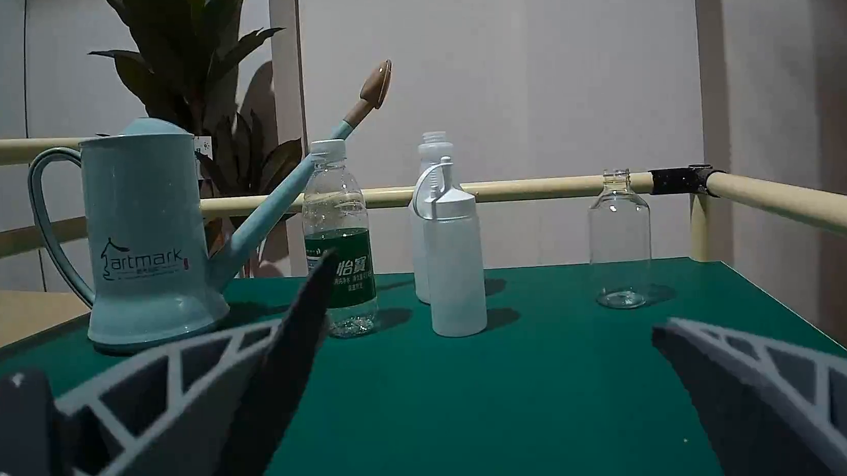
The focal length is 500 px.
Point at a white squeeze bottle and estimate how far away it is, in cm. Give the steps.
Location: (454, 262)
Edge pixels: (425, 250), (481, 242)
Apparent size = √((481 - 425)² + (250 - 242)²) = 57 px
Real size ≈ 5.0 cm
Depth = focal length · real size / apparent size = 500 · 5.0 / 57 = 43.9 cm
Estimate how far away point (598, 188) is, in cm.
63.7
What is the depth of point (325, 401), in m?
0.341
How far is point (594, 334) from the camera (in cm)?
43.0
